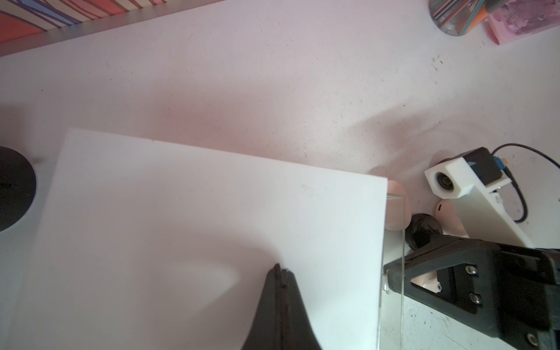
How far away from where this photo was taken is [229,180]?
9.4 cm

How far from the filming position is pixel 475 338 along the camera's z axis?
0.264 metres

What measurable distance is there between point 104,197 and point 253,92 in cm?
22.7

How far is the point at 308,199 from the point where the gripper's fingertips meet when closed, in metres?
0.040

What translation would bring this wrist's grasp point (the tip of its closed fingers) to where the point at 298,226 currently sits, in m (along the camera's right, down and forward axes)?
(0.008, -0.026, 0.000)

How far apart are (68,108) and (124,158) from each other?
0.878 feet

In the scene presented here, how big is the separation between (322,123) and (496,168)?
0.185 metres

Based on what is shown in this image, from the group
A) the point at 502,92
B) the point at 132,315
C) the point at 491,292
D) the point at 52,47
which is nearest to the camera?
the point at 132,315

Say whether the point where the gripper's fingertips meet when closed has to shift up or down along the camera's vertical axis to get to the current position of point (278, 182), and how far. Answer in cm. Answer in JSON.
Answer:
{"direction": "up", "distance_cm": 4.6}

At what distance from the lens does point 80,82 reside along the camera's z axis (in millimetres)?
259

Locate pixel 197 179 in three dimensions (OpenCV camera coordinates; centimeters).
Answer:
(-3.9, 0.3, 9.2)

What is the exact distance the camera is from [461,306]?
6.40 inches

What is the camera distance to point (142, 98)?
26.4 cm

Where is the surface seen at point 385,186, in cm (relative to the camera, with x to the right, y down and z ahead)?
(5.7, 0.7, 10.6)

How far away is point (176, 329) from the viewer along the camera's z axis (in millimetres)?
84

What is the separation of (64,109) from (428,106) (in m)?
0.519

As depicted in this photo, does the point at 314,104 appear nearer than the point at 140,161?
No

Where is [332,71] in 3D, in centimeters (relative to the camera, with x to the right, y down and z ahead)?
(7.8, -14.5, 29.8)

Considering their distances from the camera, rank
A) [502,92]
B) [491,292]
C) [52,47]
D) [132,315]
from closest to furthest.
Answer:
[132,315]
[491,292]
[52,47]
[502,92]

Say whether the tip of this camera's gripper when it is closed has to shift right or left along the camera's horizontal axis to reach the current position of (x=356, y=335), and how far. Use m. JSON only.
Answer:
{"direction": "right", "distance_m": 0.036}

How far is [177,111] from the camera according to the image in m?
0.266

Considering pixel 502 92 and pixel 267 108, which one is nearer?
pixel 267 108

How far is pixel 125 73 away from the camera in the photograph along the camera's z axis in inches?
10.49

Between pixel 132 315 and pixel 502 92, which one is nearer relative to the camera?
pixel 132 315

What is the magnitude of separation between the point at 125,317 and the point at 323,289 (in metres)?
0.087

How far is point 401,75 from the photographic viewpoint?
31.2 centimetres

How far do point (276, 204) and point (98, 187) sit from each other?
0.082 metres
